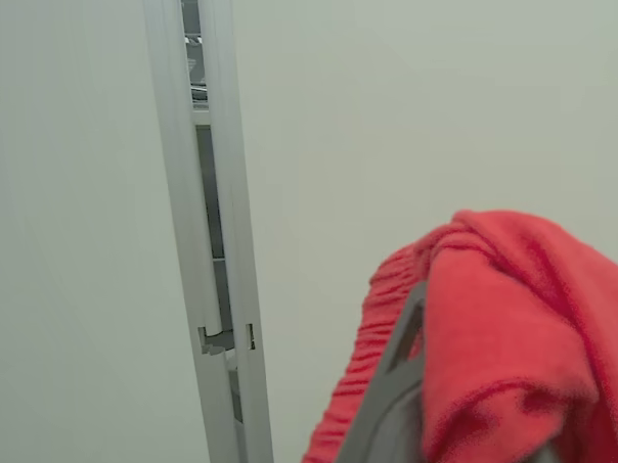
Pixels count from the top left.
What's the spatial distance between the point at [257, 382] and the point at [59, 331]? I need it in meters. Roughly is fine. 0.23 m
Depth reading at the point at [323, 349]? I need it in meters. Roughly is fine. 0.68 m
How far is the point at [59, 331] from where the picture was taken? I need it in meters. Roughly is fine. 0.65 m
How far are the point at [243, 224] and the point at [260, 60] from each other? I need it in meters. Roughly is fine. 0.19 m
